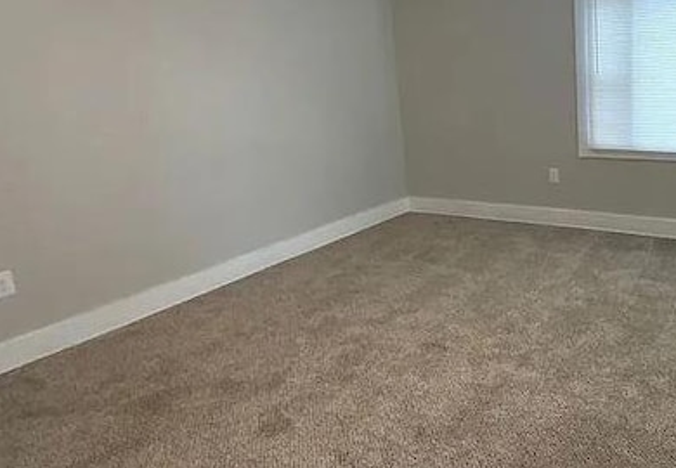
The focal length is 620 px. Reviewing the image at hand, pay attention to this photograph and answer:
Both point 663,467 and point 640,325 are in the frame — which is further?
point 640,325

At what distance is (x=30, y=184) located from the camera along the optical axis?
326cm

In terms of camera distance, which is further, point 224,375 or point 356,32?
point 356,32

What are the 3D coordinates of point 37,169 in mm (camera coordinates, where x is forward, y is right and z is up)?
(3275, -1460, 332)

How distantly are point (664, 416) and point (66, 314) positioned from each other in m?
2.89

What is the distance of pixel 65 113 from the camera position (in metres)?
3.32

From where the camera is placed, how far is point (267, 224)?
438cm

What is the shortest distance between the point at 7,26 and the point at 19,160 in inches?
24.7

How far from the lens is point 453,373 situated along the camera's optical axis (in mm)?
2710

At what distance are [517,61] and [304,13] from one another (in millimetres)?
1629

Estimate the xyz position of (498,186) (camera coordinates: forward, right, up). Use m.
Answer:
(4.93, 1.31, 0.39)

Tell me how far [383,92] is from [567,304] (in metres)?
2.62

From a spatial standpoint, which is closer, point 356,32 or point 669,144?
point 669,144

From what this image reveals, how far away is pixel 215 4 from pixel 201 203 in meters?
1.23

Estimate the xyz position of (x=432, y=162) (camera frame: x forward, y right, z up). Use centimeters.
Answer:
(528, 82, 62)

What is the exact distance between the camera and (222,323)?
3.54m

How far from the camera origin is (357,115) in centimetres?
495

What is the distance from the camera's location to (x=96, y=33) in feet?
11.1

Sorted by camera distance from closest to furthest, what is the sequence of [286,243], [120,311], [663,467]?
[663,467], [120,311], [286,243]

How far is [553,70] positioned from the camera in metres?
4.35

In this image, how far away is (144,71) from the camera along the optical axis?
142 inches

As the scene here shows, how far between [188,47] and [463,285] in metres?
2.16

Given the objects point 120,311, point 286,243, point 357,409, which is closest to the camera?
point 357,409
